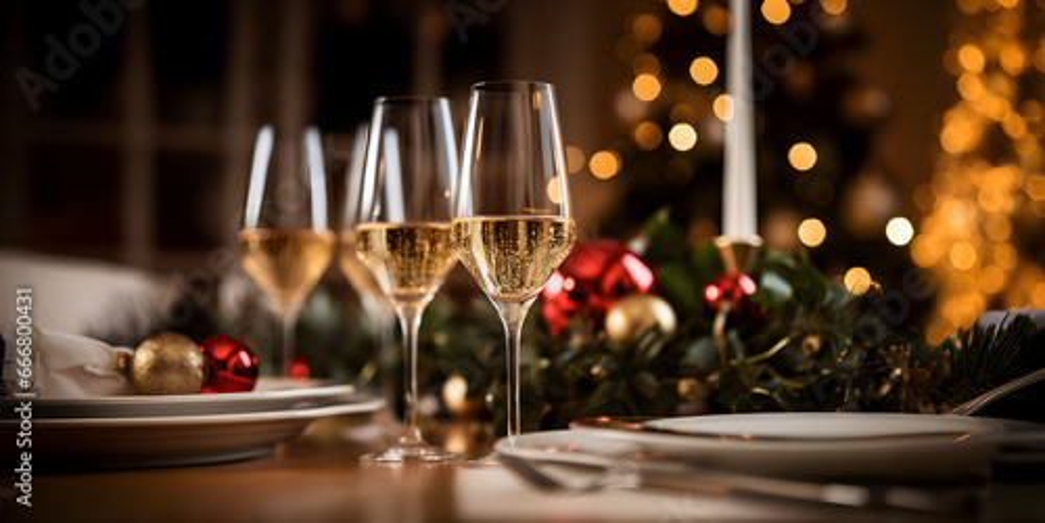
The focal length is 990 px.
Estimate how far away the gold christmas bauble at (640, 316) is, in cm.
94.5
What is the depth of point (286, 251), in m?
1.161
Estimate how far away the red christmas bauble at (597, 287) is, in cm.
105.0
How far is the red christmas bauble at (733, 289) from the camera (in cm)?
93.0
